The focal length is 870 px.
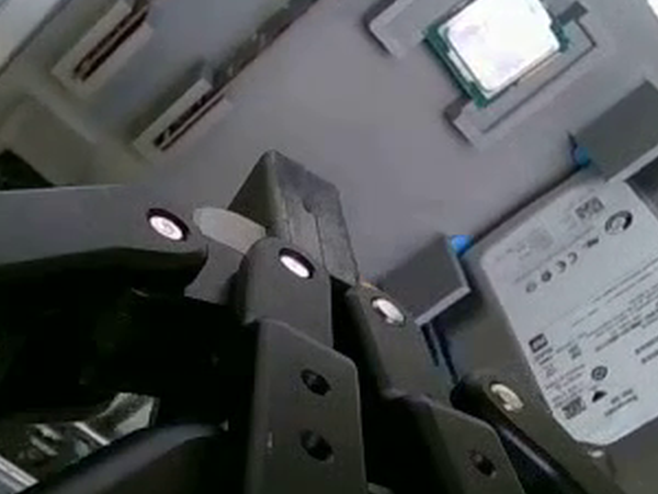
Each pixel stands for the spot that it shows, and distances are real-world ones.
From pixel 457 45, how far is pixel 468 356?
0.349ft

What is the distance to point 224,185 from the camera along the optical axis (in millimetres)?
326

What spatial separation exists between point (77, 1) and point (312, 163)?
0.333ft

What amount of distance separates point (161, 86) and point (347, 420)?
235mm

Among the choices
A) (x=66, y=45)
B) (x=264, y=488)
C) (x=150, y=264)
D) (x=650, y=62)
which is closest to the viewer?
(x=264, y=488)

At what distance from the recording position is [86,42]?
27.6 centimetres

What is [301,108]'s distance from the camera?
1.025 ft

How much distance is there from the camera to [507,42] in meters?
0.30

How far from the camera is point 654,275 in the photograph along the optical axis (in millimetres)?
273

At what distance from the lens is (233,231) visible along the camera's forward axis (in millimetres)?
126

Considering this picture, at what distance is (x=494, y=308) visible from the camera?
1.024 feet

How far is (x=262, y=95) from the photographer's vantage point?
1.010 feet

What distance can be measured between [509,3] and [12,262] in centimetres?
23.8

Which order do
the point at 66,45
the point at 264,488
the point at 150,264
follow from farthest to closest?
the point at 66,45 → the point at 150,264 → the point at 264,488

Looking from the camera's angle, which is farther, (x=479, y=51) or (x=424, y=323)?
(x=424, y=323)

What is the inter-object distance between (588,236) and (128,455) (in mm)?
249

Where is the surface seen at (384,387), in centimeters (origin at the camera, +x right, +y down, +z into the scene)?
(0.6, 1.7, 10.4)

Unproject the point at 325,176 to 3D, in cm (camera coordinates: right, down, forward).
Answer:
(-0.2, -2.6, 32.7)

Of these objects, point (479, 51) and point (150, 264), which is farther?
point (479, 51)

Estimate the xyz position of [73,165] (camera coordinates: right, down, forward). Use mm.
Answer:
(-90, -29, 300)

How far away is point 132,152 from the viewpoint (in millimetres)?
315

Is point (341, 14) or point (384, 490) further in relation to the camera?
point (341, 14)
